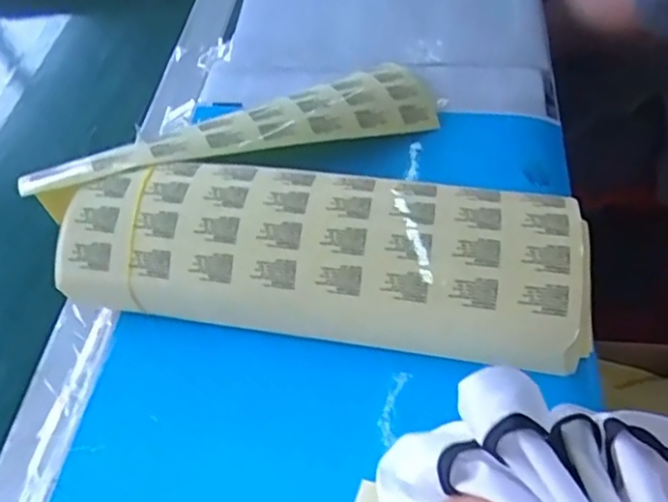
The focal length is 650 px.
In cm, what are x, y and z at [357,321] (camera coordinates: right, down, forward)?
(1.3, 4.0, 37.2)

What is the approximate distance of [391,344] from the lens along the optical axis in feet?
1.247

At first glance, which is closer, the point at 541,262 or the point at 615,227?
the point at 541,262

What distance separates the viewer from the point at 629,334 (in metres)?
1.580

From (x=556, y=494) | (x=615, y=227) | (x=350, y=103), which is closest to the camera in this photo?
(x=556, y=494)

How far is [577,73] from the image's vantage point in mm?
721

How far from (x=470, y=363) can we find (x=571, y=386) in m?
0.059

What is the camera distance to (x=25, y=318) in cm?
43.8

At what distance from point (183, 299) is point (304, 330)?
7.5 cm

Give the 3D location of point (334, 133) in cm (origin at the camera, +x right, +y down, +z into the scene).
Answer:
(0.1, -8.5, 47.2)

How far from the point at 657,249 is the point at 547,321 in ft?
3.656

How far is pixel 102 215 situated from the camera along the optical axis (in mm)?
393

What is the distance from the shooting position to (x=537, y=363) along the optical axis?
367 millimetres

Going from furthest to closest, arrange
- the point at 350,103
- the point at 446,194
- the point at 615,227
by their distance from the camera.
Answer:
the point at 615,227 → the point at 350,103 → the point at 446,194

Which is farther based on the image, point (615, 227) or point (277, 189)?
point (615, 227)

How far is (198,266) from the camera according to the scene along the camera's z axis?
0.378 metres

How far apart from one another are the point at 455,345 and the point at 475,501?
0.149m

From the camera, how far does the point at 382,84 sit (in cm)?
51.1

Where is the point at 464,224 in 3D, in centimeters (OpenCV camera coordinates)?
(7.4, -1.5, 36.8)

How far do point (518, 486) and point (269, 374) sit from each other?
0.194 metres

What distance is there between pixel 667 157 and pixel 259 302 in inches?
29.29

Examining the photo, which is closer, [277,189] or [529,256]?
[529,256]

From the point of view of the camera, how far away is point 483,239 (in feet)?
1.184
